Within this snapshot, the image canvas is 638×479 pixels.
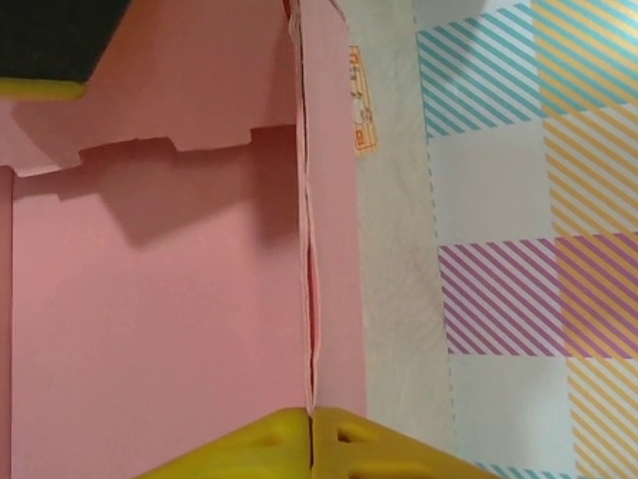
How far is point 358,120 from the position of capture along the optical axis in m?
0.304

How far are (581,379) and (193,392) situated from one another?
339 millimetres

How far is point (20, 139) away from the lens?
0.444ft

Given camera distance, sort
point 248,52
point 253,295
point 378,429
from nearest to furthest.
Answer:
point 378,429 → point 248,52 → point 253,295

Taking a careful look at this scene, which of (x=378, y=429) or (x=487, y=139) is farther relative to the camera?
(x=487, y=139)

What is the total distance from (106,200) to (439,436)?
1.073 ft

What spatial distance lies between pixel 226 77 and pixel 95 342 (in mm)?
86

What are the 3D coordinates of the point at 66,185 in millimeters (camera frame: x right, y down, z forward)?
(-74, -16, 162)

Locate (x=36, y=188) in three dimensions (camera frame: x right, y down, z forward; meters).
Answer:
(-0.084, -0.015, 0.163)

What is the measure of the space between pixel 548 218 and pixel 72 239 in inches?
13.46

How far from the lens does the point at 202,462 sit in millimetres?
73

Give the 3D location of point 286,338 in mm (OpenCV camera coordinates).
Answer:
(-8, 26, 146)

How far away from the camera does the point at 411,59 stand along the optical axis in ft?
1.359

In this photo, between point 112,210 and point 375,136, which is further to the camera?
point 375,136

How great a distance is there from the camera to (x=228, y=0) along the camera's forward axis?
10.8 cm

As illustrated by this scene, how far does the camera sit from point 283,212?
148 mm

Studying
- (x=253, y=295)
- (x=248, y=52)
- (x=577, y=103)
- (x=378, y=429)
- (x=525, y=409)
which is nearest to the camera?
(x=378, y=429)

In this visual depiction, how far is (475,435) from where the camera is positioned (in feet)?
1.457

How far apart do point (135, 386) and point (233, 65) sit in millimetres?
92

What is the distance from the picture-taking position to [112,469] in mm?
154

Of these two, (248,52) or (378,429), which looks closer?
(378,429)

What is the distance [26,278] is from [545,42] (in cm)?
37.5

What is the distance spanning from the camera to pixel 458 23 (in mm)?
431
